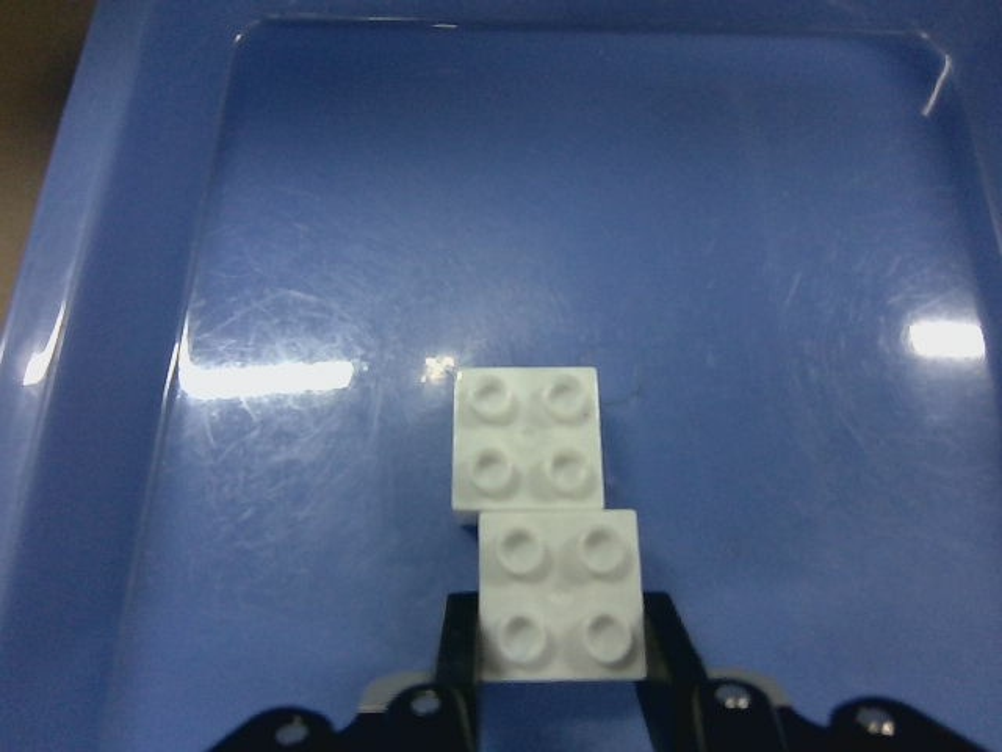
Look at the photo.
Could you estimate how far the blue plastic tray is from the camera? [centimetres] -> 19.5
